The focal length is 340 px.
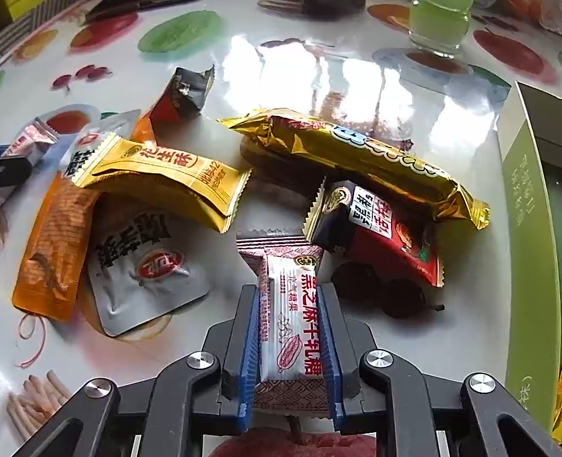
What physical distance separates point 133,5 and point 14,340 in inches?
14.69

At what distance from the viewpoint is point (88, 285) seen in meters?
0.136

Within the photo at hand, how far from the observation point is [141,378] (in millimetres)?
117

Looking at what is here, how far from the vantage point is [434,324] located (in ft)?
0.404

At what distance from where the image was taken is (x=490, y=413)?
0.184ft

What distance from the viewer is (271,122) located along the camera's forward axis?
0.155m

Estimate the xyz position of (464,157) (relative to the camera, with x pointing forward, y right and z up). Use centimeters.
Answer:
(17.0, 10.5, 3.9)

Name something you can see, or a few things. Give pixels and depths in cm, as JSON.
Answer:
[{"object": "open green box", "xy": [528, 185], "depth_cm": 12.7}, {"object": "yellow peanut packet", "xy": [170, 174], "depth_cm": 13.5}, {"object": "long gold bar", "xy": [357, 157], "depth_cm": 14.6}]

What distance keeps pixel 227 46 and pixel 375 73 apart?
4.73 inches

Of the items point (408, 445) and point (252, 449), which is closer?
point (408, 445)

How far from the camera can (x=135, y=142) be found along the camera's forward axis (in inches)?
6.37

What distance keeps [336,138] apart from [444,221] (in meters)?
0.064

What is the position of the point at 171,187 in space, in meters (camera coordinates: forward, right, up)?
(0.134, -0.045, 0.016)

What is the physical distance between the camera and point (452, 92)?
0.203m

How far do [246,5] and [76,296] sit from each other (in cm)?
31.3

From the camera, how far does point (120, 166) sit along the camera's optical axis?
0.137 meters

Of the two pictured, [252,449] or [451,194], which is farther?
[451,194]

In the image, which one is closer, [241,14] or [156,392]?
[156,392]
